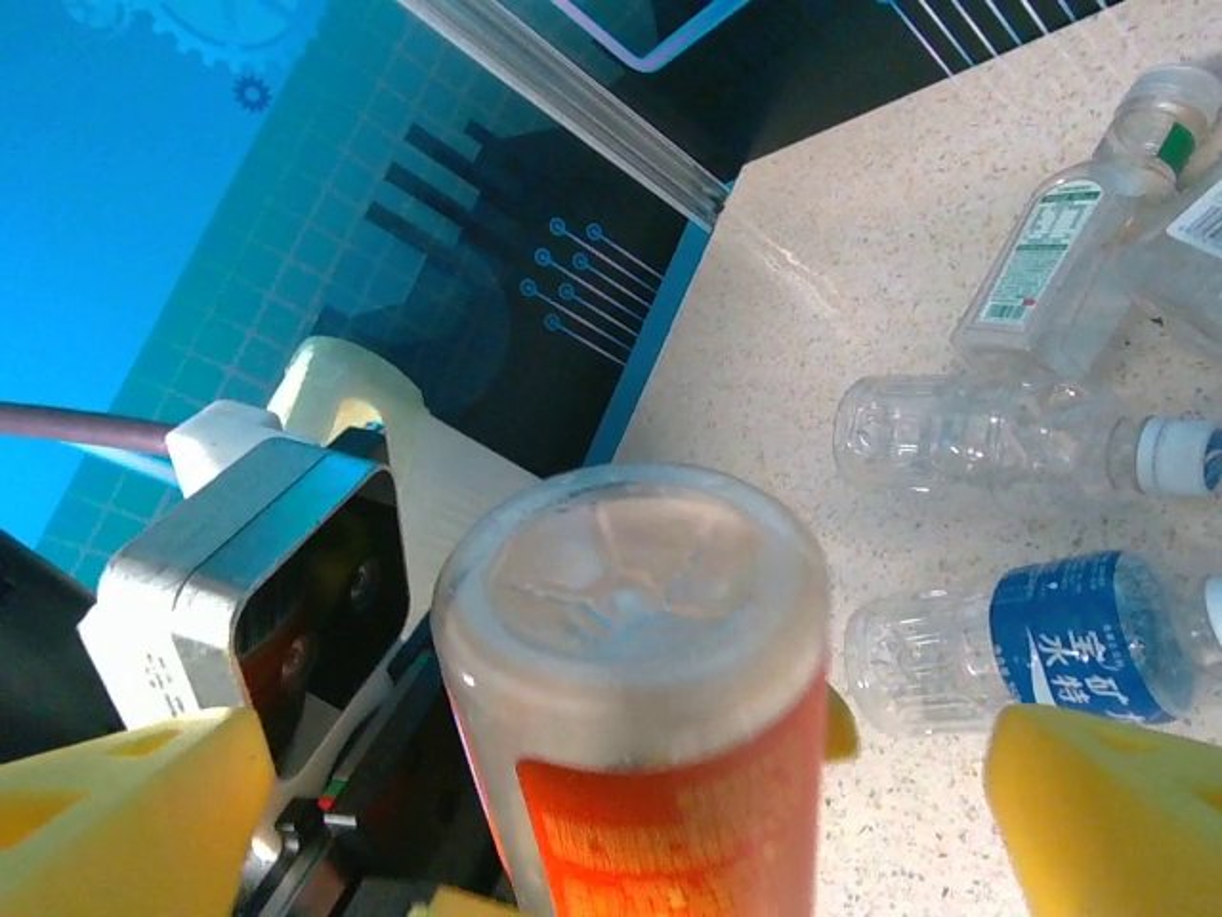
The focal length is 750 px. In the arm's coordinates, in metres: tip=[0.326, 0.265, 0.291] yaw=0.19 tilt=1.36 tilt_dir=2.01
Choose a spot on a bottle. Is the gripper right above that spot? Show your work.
Bottle: at (640, 669)
Going straight down, the gripper lands at: (624, 743)
Gap right in the image ~ 0.008 m
Gap up in the image ~ 0.005 m
Image right, in the arm's axes = (cos(yaw), sin(yaw)) = (cos(0.19), sin(0.19)) = (0.982, 0.189)
Image up, in the arm's axes = (-sin(yaw), cos(yaw)) = (-0.189, 0.982)
Move = gap right * image right + gap up * image up = 0.008 * (0.982, 0.189) + 0.005 * (-0.189, 0.982) = (0.007, 0.006) m
New position = tip + move = (0.326, 0.265) + (0.007, 0.006) = (0.333, 0.271) m
Length of the move = sqrt(0.007**2 + 0.006**2) = 0.009 m
Lined up (within 0.02 m)? 0.009 < 0.02, so yes
